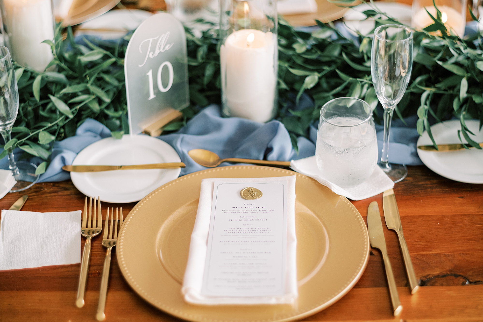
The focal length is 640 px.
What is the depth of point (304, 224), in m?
0.868
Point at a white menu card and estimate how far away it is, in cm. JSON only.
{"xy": [243, 243], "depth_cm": 82.6}
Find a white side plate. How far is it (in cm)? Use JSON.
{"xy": [124, 179], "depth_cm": 98.6}
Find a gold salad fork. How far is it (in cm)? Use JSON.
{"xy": [109, 244], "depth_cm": 85.7}
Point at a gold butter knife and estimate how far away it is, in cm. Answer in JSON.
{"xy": [121, 167], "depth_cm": 99.9}
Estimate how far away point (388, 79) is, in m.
0.921
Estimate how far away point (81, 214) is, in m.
0.917
